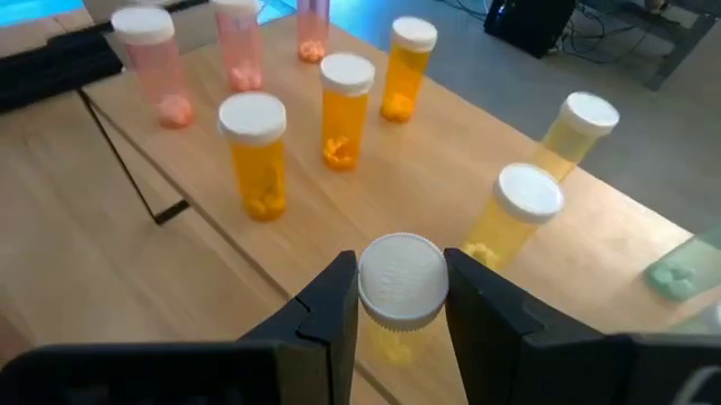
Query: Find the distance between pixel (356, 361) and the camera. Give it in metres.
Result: I'd say 0.153 metres.
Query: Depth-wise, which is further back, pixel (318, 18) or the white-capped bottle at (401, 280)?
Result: Probably pixel (318, 18).
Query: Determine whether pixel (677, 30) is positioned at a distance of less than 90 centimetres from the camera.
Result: No.
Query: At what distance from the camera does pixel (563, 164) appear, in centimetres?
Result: It's 19.8 centimetres away.
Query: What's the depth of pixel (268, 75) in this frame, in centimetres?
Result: Around 26.5 centimetres.
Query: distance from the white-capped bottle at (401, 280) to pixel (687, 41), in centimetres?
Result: The distance is about 311.3 centimetres.
